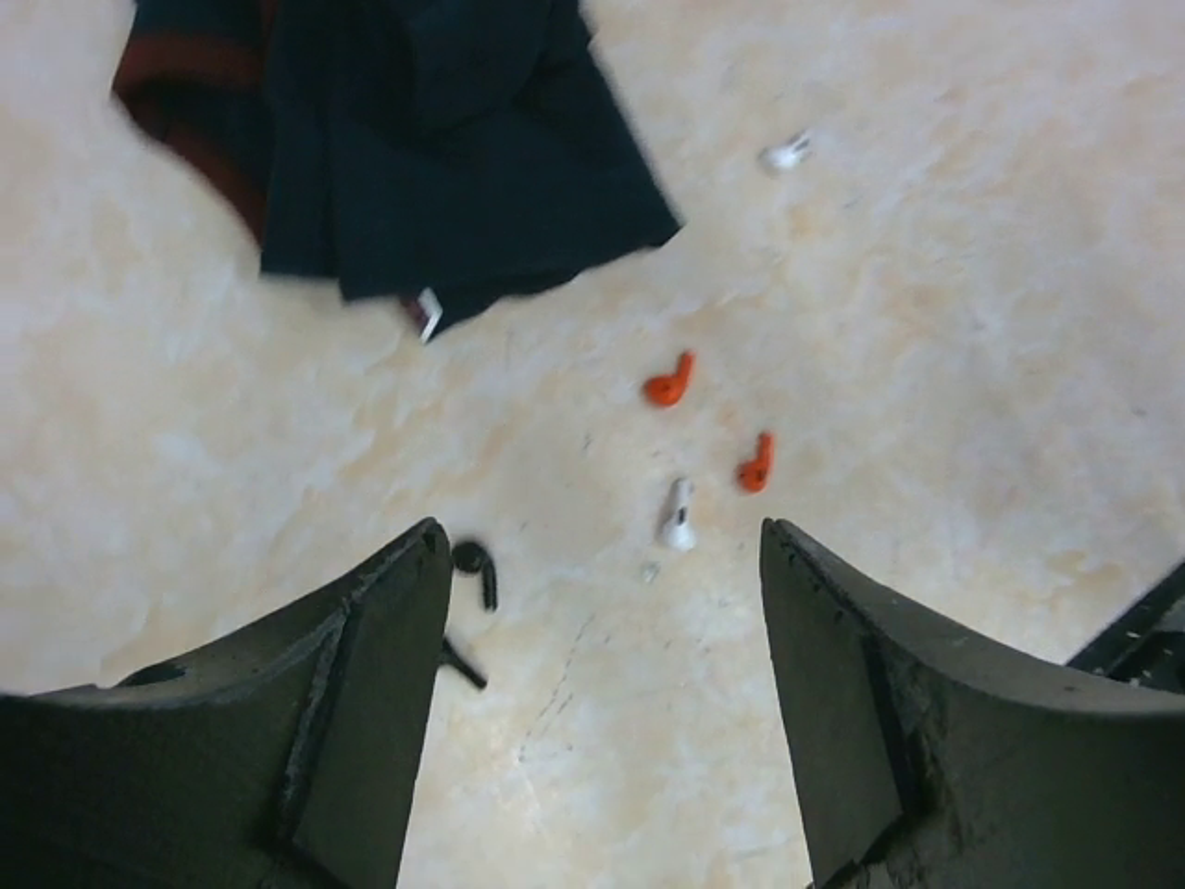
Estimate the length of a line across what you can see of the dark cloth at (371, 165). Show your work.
Real size: about 19.5 cm
Endpoints: (189, 165), (647, 165)
Size in pixels = 647 - 189 = 458 px
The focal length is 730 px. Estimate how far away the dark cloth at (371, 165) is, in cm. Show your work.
Distance = focal length * real size / size in pixels = 730 * 19.5 / 458 = 31.1 cm
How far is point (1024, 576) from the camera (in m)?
0.39
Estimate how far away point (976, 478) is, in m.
0.39
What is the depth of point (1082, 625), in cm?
39.3
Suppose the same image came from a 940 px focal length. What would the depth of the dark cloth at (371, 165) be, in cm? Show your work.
Distance = focal length * real size / size in pixels = 940 * 19.5 / 458 = 40.0 cm
